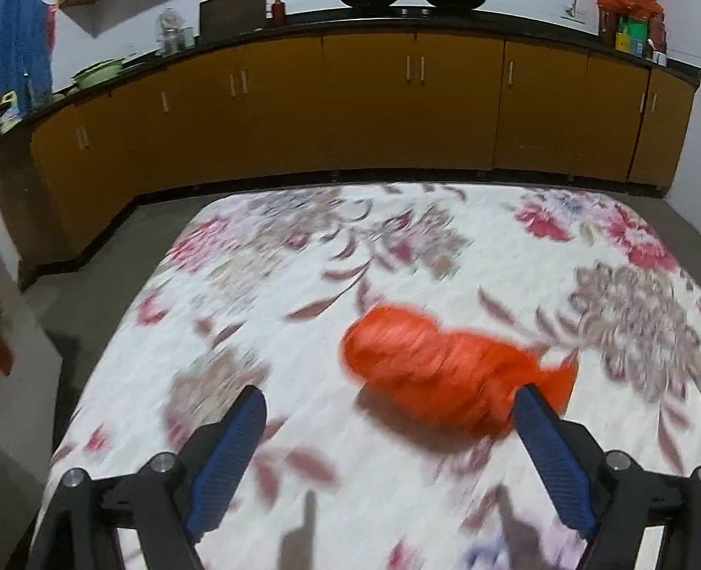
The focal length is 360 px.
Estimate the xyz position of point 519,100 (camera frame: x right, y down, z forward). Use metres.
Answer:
(0.714, -0.821, 1.269)

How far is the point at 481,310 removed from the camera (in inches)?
9.29

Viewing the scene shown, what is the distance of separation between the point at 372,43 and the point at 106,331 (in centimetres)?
146.1

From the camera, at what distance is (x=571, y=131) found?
1.311 m

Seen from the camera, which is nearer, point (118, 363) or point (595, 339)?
point (595, 339)

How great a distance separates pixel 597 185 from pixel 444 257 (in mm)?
1783

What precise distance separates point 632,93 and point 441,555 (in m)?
1.928

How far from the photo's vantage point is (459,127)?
54.73 inches

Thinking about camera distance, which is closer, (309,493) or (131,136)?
(309,493)

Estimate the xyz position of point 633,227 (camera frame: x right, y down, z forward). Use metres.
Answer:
(0.318, -0.070, 0.303)

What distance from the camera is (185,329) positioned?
0.814ft

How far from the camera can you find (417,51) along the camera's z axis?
1197 mm

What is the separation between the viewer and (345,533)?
13.4 centimetres

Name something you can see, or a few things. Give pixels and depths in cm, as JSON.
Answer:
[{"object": "floral-covered bench", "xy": [290, 245], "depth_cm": 31.8}]

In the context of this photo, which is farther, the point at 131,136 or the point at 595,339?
the point at 131,136

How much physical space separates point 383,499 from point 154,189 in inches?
77.58

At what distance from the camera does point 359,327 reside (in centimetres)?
16.6

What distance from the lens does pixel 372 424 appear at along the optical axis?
180 millimetres
